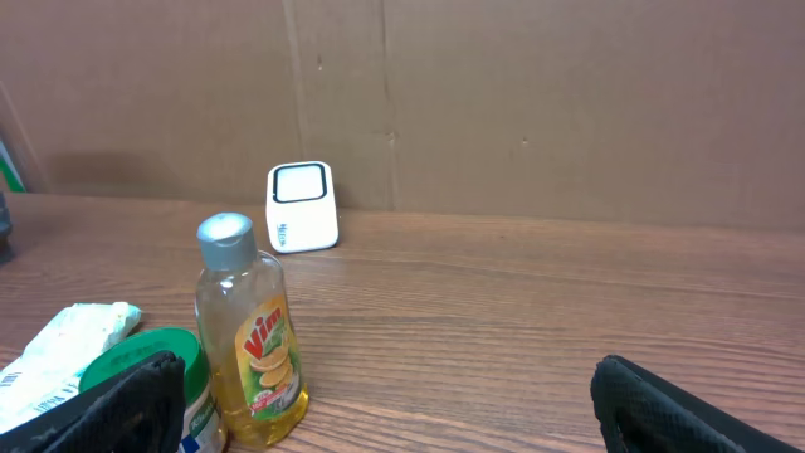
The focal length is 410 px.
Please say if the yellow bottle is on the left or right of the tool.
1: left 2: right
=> 1
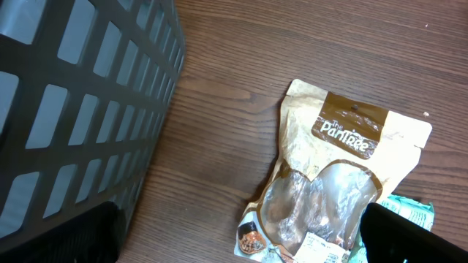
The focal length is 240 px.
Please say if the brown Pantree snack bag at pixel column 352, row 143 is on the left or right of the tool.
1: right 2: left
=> 1
